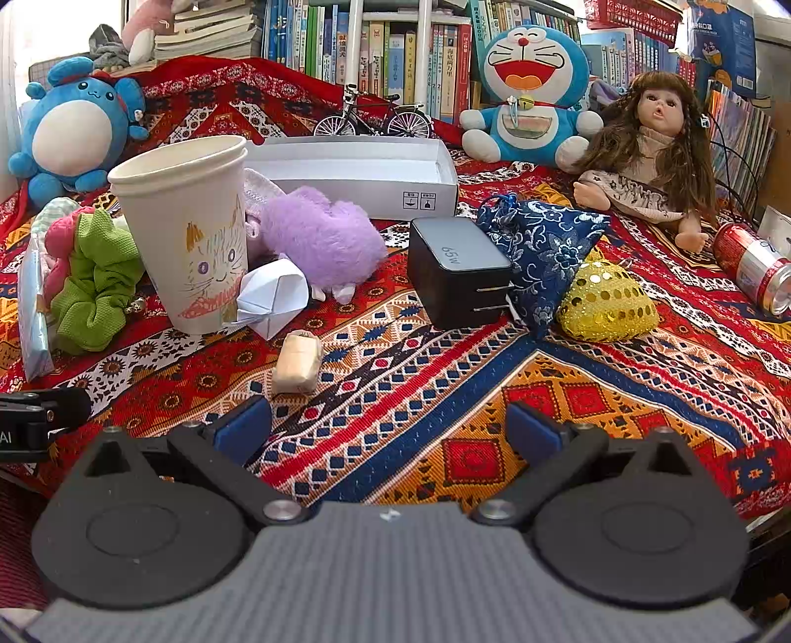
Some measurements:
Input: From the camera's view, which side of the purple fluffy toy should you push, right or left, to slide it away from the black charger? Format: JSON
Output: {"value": "right"}
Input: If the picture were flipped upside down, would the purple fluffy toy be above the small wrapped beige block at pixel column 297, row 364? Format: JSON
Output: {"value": "no"}
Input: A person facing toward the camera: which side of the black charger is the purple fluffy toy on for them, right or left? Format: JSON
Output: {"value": "right"}
